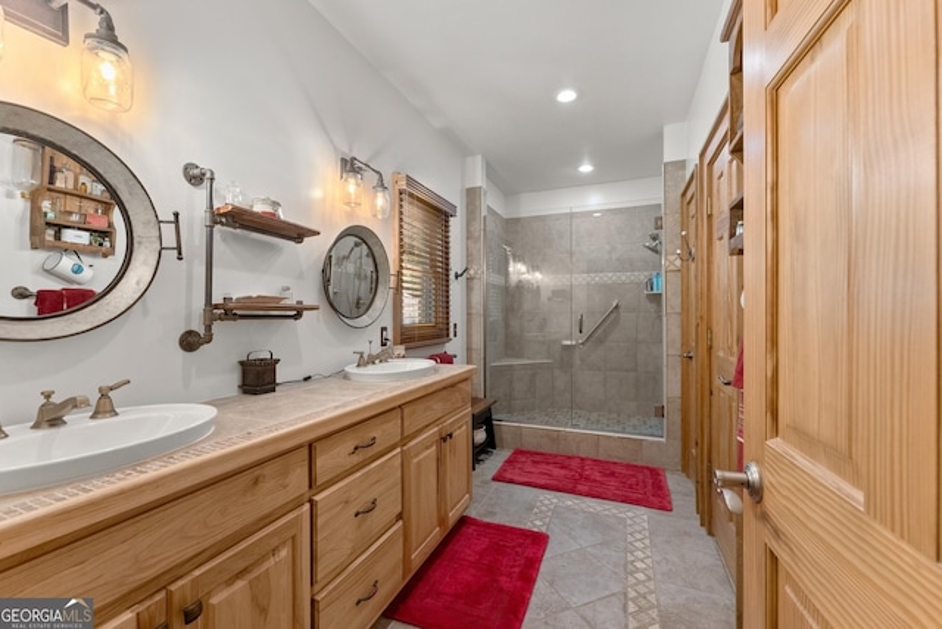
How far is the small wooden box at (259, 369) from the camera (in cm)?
154.1
